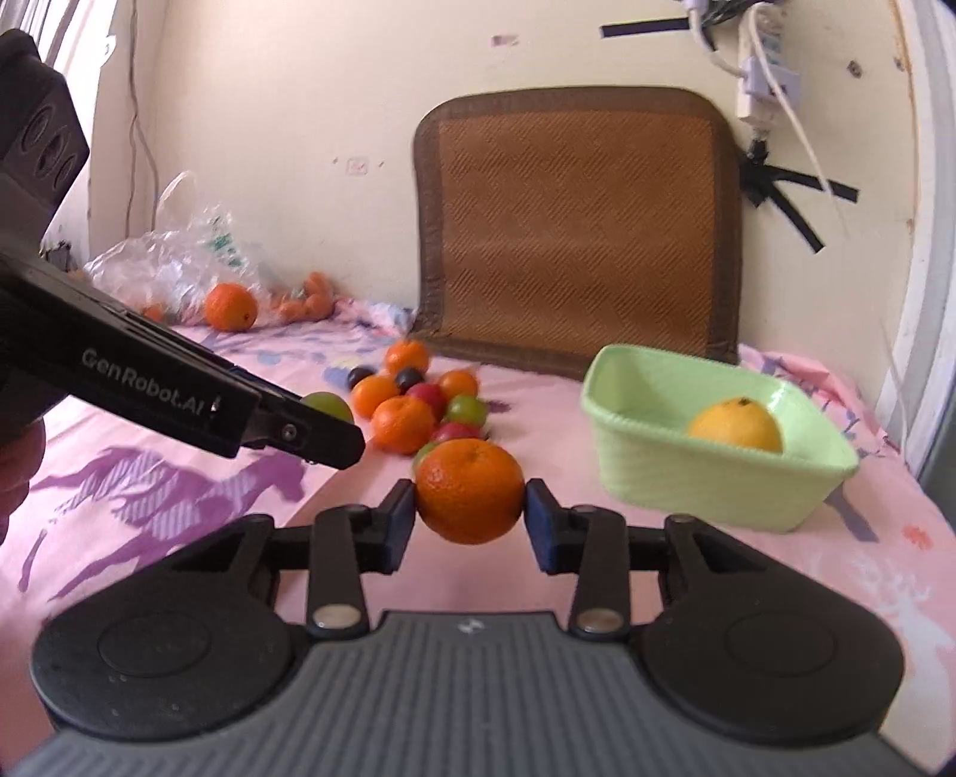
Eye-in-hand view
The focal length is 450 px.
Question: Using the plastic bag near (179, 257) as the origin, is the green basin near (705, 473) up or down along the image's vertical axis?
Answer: Down

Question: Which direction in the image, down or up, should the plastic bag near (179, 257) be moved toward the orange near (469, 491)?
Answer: Down

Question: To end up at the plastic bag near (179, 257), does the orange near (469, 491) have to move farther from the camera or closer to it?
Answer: Farther

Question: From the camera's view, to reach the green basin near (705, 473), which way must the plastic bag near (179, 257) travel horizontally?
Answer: Right

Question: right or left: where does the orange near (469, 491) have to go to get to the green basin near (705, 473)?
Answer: Right

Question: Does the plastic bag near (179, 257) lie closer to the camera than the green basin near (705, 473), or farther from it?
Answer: Farther

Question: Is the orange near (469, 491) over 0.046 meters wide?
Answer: No

